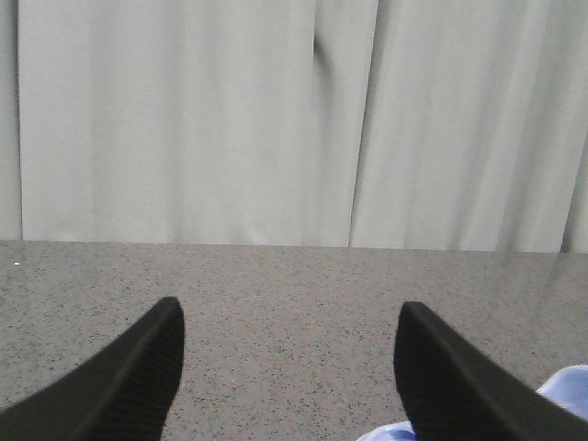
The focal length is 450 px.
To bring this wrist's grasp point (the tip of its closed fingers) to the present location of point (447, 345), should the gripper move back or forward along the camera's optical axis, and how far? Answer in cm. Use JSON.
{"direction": "back", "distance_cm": 2.6}

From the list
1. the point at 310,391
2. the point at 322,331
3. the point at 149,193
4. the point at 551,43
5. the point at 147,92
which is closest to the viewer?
the point at 310,391

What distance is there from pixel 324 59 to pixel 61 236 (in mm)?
395

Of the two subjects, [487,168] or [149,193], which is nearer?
[149,193]

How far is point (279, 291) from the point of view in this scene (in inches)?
20.38

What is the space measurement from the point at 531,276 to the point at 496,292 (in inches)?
4.04

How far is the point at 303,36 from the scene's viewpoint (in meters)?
0.55

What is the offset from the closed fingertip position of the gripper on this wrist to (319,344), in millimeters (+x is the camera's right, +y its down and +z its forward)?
(24, 104, 323)

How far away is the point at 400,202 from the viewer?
0.66 metres

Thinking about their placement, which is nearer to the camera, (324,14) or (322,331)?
(322,331)

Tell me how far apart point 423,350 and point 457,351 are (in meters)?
0.01

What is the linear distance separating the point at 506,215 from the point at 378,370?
45.9cm

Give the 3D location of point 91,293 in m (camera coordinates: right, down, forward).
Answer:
(-0.209, 0.094, 0.469)

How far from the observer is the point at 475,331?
49.6cm

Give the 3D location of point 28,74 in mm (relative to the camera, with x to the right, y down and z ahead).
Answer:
(-280, -134, 481)

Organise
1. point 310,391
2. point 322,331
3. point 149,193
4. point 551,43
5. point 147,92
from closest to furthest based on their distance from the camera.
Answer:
point 310,391
point 322,331
point 147,92
point 149,193
point 551,43

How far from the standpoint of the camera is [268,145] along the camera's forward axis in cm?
58.2

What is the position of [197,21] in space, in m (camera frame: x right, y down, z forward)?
(-0.112, -0.209, 0.528)

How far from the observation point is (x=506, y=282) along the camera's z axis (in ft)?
2.05

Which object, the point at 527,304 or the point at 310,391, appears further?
the point at 527,304

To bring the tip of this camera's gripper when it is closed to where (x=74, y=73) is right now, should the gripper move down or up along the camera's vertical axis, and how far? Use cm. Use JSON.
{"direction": "up", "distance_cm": 17.1}

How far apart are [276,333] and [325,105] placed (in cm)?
29.8

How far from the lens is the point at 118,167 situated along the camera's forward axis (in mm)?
547

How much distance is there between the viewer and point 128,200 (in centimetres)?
56.4

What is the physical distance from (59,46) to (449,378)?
51.5 cm

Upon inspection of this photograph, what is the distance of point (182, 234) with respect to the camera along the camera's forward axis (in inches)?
23.74

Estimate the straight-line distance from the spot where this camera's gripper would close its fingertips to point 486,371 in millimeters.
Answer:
49
